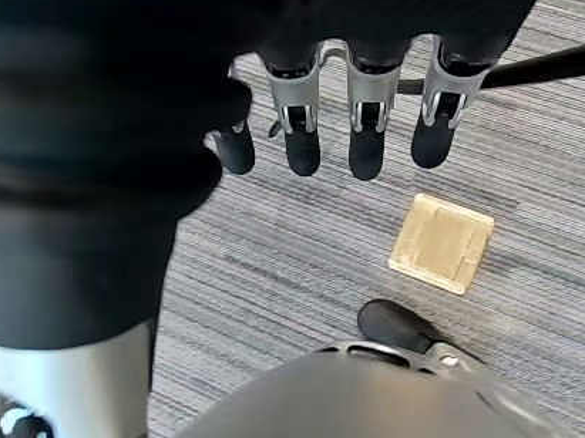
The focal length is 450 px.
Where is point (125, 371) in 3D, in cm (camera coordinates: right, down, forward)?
(-2.5, 2.3, 6.8)

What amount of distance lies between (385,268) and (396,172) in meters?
0.125

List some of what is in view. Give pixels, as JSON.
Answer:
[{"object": "small flat tan square", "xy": [441, 243]}]

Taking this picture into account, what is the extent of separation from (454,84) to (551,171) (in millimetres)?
486

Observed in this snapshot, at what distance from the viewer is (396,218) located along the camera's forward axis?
1.880 ft

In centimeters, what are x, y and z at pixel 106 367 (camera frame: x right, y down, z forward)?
(-2.7, 2.1, 6.4)

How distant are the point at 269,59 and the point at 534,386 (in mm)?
540

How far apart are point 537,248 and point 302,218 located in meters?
0.295

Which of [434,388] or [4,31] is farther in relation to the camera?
[434,388]

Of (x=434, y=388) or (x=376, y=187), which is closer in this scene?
(x=434, y=388)

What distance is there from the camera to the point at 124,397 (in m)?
0.070

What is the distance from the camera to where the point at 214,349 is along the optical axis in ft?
1.908

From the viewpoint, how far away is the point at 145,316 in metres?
0.069

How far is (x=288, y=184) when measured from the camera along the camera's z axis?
60.1cm

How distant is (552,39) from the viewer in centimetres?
58.5

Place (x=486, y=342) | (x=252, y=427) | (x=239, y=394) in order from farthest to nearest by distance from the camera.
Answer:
1. (x=486, y=342)
2. (x=239, y=394)
3. (x=252, y=427)

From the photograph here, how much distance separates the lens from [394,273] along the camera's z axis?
0.560 metres

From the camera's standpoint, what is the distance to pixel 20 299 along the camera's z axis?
55mm
